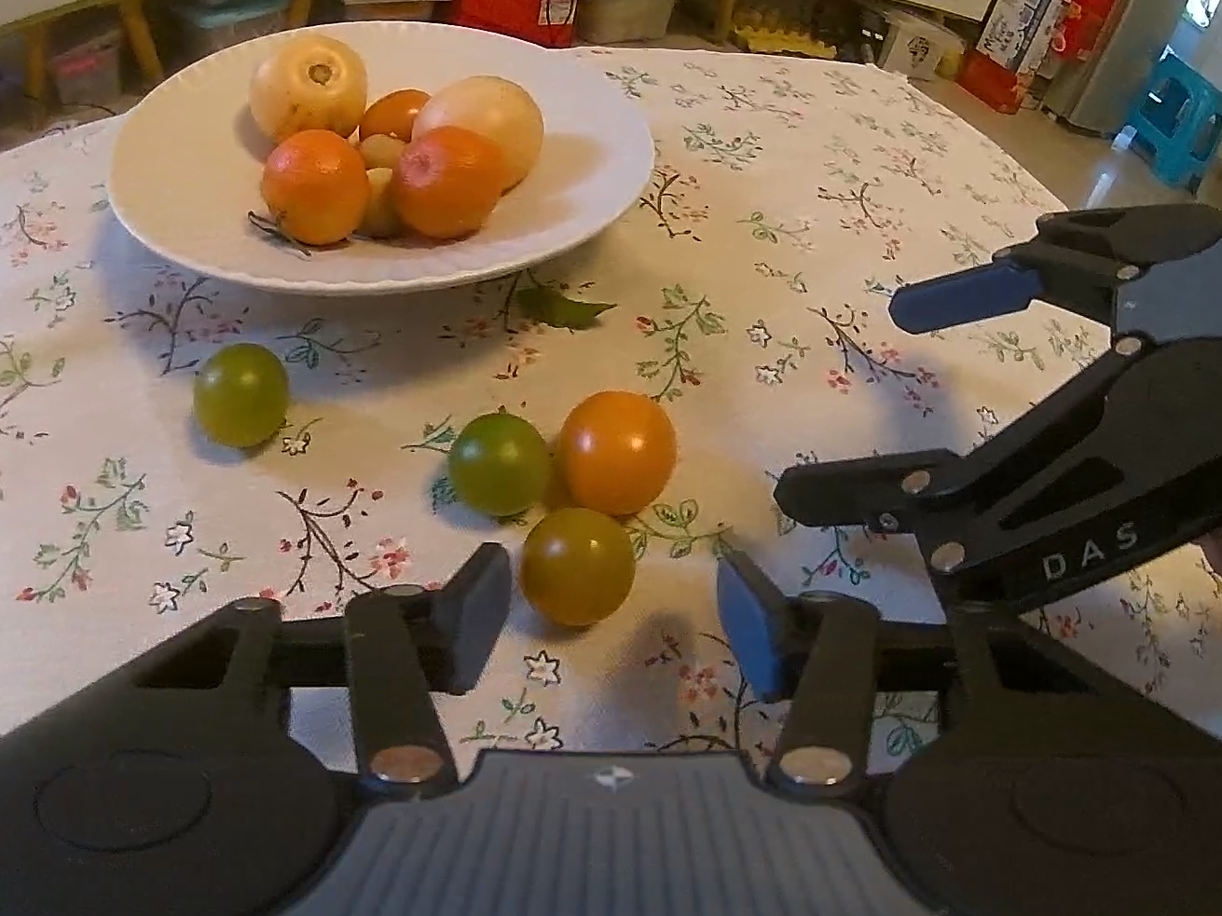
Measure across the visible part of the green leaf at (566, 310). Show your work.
Actual size ≈ 3.1 cm
Edges: (516, 295), (598, 320)
Size in the image = √((598 - 516)² + (320 - 295)²) = 86 px
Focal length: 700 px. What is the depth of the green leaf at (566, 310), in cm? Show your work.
Distance from the camera = focal length · actual size / size in the image = 700 · 3.1 / 86 = 25.2 cm
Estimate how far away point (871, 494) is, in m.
0.15
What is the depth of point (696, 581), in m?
0.18
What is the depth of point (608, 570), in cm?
15.8
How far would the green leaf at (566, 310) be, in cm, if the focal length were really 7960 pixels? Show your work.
Distance from the camera = focal length · actual size / size in the image = 7960 · 3.1 / 86 = 286.9 cm
